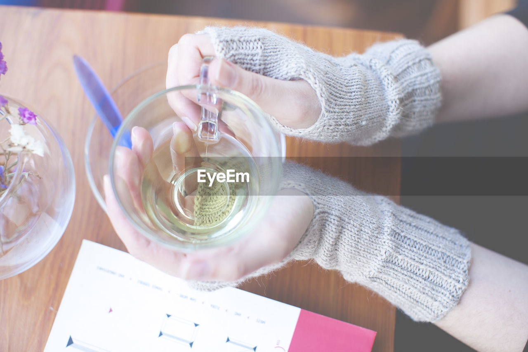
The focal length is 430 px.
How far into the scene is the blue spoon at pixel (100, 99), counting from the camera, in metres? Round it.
0.30 m.

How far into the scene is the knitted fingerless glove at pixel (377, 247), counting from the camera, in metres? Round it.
0.27 m.

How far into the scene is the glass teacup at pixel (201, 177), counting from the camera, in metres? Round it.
0.27 m.

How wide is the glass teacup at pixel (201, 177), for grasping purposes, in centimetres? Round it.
10 cm.

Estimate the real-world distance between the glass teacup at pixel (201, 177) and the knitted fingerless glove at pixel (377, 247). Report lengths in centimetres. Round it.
12 cm.

